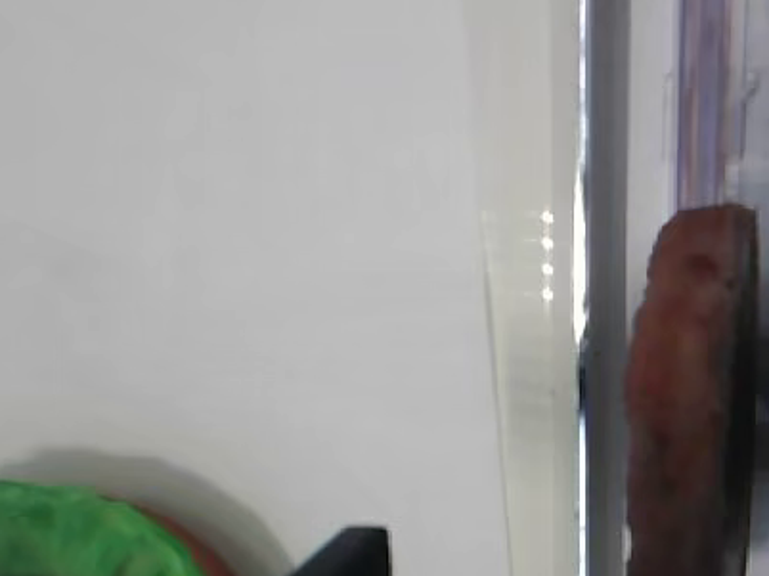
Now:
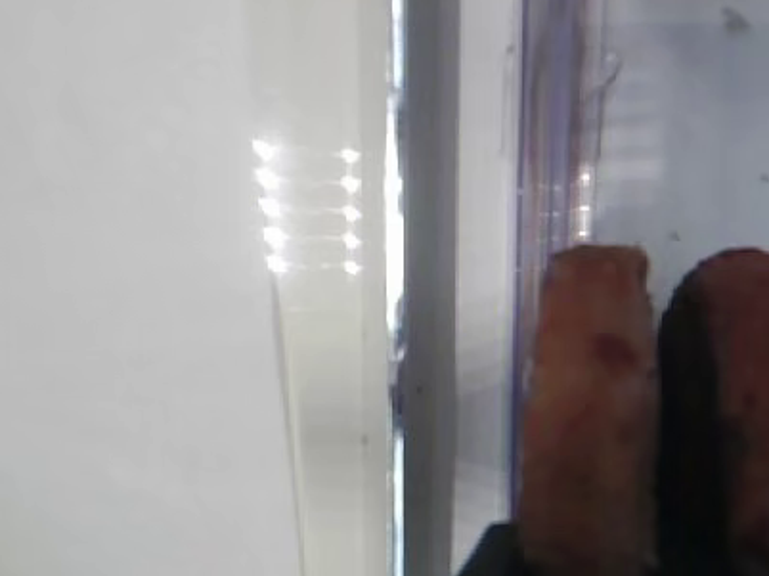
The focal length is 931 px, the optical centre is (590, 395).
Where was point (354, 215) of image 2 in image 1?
[547, 213]
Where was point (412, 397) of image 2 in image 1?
[591, 363]
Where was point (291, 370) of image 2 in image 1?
[498, 339]
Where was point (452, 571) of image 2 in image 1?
[624, 507]
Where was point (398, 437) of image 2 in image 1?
[581, 393]
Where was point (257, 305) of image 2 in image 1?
[472, 288]
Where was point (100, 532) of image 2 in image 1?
[353, 471]
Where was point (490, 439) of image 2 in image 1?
hidden
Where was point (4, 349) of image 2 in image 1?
[289, 327]
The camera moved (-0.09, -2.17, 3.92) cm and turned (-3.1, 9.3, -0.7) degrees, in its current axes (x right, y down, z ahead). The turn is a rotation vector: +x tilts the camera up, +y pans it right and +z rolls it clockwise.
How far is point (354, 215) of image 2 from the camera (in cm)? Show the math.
In image 1: (547, 213)
Lens distortion: small
Corrected for the turn = (547, 213) rotated by (3.1, -9.3, 0.7) degrees = (394, 154)
Shift in y = 154 - 215 = -61 px
Pixels from centre = 154 - 395 = -241 px
Depth = (focal length · move down - pixels from centre · move ahead) / shift = (931 · (-2.17) - (-241) · 3.92) / (-61) = (-2020.27 - (-944.72)) / (-61) = -1075.55 / (-61) = 17.6 cm
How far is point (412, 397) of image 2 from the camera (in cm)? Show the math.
In image 1: (591, 363)
Lens distortion: small
Corrected for the turn = (591, 363) rotated by (3.1, -9.3, 0.7) degrees = (439, 311)
Shift in y = 311 - 397 = -86 px
Pixels from centre = 311 - 395 = -84 px
Depth = (focal length · move down - pixels from centre · move ahead) / shift = (931 · (-2.17) - (-84) · 3.92) / (-86) = (-2020.27 - (-329.28)) / (-86) = -1690.99 / (-86) = 19.7 cm
